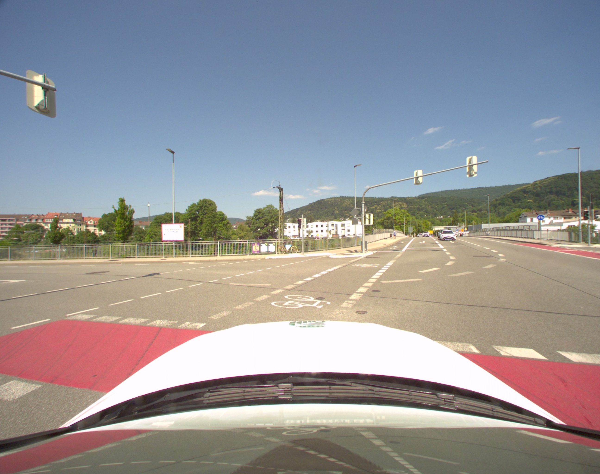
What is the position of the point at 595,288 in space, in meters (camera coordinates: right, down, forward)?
(7.35, 1.31, 5.67)

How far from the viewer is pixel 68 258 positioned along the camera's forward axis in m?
20.5

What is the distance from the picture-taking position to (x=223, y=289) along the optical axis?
6758 millimetres

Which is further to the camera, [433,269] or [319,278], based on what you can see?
[433,269]

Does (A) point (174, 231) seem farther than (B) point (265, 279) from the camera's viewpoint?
Yes

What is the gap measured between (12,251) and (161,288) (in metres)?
25.7

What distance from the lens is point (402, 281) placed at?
274 inches

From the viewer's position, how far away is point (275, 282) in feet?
25.1

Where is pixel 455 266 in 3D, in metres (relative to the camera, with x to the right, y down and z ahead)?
(6.62, 1.34, 9.84)

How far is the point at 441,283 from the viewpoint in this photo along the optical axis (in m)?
6.59

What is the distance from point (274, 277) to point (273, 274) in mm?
615

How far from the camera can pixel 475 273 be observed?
26.4ft

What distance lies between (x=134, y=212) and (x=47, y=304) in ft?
62.6

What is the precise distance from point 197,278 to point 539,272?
40.8ft

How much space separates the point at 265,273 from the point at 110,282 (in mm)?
5714

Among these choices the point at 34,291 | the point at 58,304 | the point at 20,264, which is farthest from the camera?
the point at 20,264

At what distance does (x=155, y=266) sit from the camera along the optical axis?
13.7 meters

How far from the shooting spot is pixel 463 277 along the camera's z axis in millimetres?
7420

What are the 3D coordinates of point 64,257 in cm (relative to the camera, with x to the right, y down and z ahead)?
(-2349, 209, 2202)

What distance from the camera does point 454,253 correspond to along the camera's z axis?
50.9 ft

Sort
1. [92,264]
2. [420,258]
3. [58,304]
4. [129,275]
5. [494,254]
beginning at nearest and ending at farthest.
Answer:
1. [58,304]
2. [129,275]
3. [420,258]
4. [494,254]
5. [92,264]

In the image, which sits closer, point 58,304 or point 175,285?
point 58,304

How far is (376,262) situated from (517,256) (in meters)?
8.89
